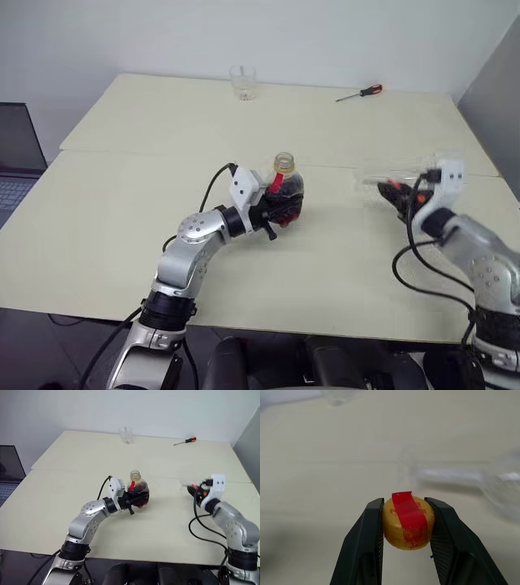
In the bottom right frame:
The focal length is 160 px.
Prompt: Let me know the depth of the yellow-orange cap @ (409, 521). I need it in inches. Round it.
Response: It's 3 inches away.

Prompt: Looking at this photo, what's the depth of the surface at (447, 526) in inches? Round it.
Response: It's 3 inches away.

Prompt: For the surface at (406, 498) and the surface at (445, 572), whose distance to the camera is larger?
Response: The surface at (406, 498) is deeper.

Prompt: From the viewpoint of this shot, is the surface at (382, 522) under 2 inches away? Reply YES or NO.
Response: NO.

